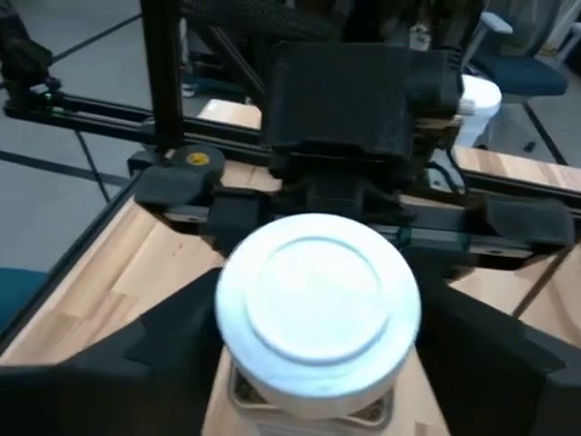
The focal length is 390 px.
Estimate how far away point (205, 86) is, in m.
2.628
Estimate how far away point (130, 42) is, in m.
3.273
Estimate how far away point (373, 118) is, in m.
0.116
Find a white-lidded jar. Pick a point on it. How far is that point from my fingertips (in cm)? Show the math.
Where the fingertips would meet: pixel (320, 287), depth ≈ 10.9 cm
White-lidded jar: pixel (320, 300), depth ≈ 8.4 cm
Ahead = object depth - fingertip depth = 8.4 - 10.9 = -2.5 cm
Right of the fingertips ≈ -0.2 cm
Down from the fingertips ≈ -0.1 cm
Straight-line distance = √(ahead² + right² + down²) = √((-2.5)² + (-0.2)² + (-0.1)²) = 2.5 cm
